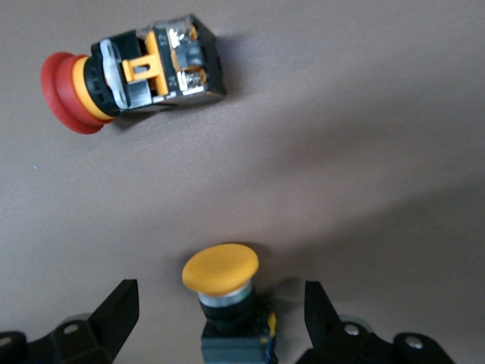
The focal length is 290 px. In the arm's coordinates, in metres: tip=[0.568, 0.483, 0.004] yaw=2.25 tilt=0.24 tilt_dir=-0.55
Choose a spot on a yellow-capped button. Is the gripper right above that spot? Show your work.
Yellow-capped button: pixel (220, 271)
Spot straight below the gripper: (225, 289)
Error right in the picture ~ 0.003 m
Error up in the picture ~ 0.022 m
Picture right, in the arm's axes = (cos(yaw), sin(yaw)) = (cos(2.25), sin(2.25)) = (-0.628, 0.778)
Picture up, in the arm's axes = (-sin(yaw), cos(yaw)) = (-0.778, -0.628)
Move = error right * picture right + error up * picture up = 0.003 * (-0.628, 0.778) + 0.022 * (-0.778, -0.628) = (-0.019, -0.011) m
New position = tip + move = (0.568, 0.483) + (-0.019, -0.011) = (0.549, 0.472) m
Distance to move = sqrt((-0.019)**2 + (-0.011)**2) = 0.022 m
Lined up (within 0.02 m)? 0.022 >= 0.02, so no
